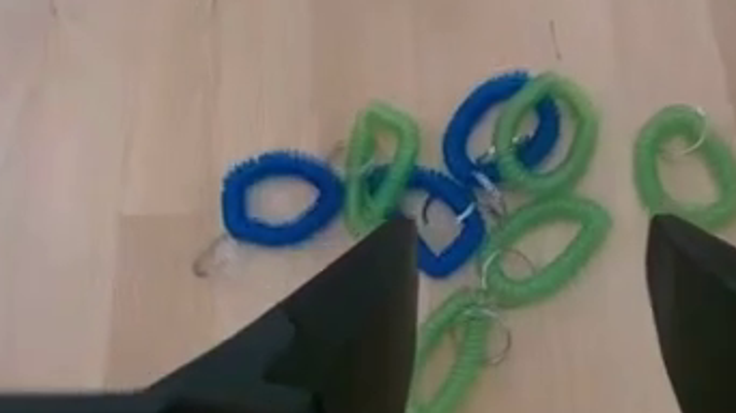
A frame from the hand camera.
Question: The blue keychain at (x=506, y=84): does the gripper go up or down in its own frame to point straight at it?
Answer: down

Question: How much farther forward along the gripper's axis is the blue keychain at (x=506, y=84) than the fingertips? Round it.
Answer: approximately 21 centimeters

